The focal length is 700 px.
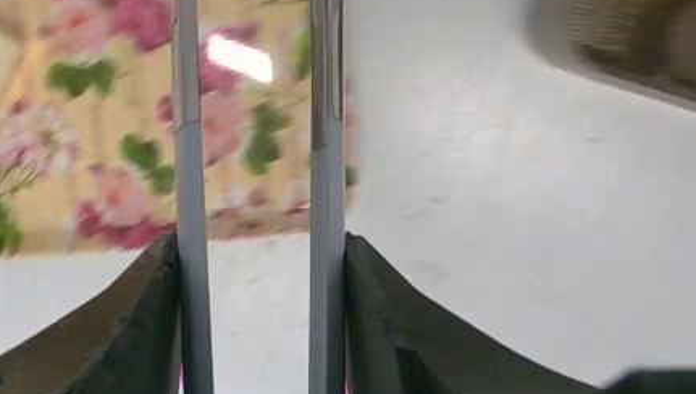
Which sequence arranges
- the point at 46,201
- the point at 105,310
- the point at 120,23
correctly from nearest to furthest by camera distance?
the point at 105,310 < the point at 120,23 < the point at 46,201

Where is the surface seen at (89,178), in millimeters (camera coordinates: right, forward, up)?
(-135, 352, 10)

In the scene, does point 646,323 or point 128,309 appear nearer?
point 128,309

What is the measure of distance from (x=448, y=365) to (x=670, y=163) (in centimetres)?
30.9

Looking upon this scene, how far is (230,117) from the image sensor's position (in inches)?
13.50

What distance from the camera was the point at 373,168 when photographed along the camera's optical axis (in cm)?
35.3

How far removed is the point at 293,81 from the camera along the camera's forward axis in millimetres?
339

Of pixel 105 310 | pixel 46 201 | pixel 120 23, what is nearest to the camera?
pixel 105 310

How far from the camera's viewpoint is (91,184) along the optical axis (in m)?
0.35

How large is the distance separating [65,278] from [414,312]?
12.44 inches

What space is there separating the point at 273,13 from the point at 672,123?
0.646ft

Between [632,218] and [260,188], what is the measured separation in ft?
0.60

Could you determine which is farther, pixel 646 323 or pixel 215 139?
pixel 646 323

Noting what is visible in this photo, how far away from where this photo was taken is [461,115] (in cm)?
34.6

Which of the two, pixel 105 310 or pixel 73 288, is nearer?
pixel 105 310

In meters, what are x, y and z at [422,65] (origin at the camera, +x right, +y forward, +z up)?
(0.035, 0.340, 0.064)

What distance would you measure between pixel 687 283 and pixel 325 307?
0.29 metres

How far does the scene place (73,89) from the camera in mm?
338

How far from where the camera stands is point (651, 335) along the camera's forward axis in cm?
37.6

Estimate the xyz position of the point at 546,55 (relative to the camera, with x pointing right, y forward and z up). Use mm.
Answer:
(93, 338, 67)

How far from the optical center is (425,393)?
0.237 ft

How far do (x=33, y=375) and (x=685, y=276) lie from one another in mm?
357

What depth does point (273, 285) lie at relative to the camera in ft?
1.21
